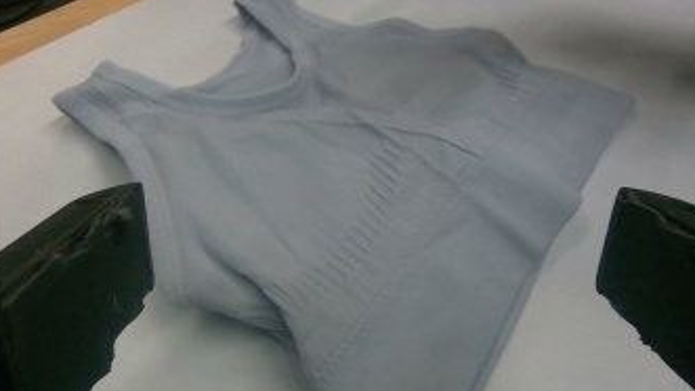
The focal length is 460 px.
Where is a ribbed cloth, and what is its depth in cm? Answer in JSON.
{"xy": [364, 171], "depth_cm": 24.9}
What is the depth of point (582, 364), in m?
0.208
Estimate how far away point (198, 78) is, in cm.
36.1
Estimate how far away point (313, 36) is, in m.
0.385
